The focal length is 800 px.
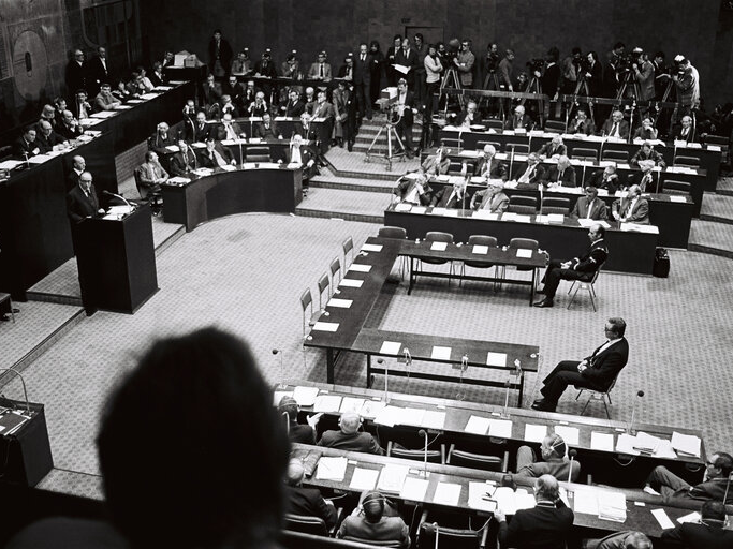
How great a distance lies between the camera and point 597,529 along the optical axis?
6.39 meters

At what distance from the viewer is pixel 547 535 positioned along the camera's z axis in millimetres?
6026

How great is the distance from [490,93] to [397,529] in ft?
49.4

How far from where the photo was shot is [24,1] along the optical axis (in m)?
17.1

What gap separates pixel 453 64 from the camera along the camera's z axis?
2040 cm

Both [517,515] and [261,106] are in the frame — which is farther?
[261,106]

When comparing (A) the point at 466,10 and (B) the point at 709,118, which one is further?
(A) the point at 466,10

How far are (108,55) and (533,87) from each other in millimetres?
11069

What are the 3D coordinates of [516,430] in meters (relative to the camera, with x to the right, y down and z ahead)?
(1.46, 1.52, 7.80)

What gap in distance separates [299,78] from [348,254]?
8.19 m

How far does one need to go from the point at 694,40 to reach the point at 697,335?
1230 cm

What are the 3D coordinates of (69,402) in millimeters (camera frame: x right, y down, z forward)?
(-3447, 1487, 9311)

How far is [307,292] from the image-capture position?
33.8ft

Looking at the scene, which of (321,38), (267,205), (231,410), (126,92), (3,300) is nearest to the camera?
(231,410)

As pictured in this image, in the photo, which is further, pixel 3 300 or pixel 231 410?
pixel 3 300

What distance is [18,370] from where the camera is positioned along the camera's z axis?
32.7 ft

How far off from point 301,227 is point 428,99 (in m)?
5.96

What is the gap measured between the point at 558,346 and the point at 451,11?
13.7 meters

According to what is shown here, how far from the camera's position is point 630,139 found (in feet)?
54.2

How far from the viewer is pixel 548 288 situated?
39.3 feet

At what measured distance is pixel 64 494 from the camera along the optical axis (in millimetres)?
873

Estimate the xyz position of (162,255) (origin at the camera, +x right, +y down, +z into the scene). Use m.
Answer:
(-3.49, -0.32, 13.73)

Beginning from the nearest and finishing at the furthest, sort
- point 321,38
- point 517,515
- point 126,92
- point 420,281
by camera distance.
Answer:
point 517,515 → point 420,281 → point 126,92 → point 321,38
